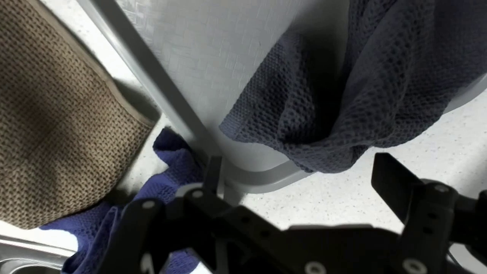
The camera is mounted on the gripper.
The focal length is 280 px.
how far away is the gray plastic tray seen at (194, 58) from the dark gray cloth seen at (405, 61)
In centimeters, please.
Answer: 16.9 cm
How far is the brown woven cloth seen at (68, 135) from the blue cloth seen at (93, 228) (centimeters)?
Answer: 10.0 cm
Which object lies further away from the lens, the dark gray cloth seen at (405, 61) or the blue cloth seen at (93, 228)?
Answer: the blue cloth
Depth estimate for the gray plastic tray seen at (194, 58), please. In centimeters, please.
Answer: 25.4 cm
